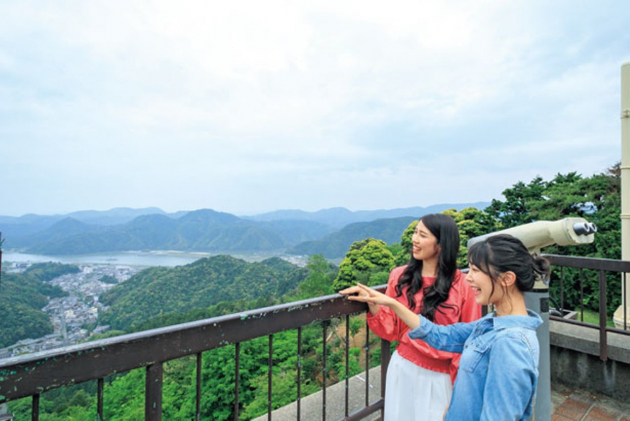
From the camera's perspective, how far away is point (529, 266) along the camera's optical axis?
3.93 ft

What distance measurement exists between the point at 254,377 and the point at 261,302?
12.3 metres

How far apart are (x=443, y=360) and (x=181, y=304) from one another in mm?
41284

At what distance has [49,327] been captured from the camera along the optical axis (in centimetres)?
3025

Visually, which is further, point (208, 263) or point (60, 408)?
point (208, 263)

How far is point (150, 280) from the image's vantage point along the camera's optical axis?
147 ft

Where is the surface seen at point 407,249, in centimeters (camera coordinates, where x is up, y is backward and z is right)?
(-178, -1572, 418)

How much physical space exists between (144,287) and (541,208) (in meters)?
44.4

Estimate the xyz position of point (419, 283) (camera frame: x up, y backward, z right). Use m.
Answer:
(-0.35, -1.65, 0.50)

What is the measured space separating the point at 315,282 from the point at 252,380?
10.9 meters

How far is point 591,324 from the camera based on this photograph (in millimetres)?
3250

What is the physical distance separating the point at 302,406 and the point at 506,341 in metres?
1.78

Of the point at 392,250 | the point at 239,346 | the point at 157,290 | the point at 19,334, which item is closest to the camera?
the point at 239,346

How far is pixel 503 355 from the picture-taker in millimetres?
1078

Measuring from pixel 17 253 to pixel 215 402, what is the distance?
9319 centimetres

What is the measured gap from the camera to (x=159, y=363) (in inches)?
40.6

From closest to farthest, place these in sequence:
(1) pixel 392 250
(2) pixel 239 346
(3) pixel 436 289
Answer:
(2) pixel 239 346 < (3) pixel 436 289 < (1) pixel 392 250

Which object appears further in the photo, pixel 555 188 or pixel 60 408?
pixel 60 408

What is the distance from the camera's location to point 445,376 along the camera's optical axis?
152 cm

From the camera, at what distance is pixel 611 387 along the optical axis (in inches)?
119

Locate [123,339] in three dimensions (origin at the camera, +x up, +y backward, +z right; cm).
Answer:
(-36, -96, -53)

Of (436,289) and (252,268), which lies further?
(252,268)

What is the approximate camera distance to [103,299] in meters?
42.1
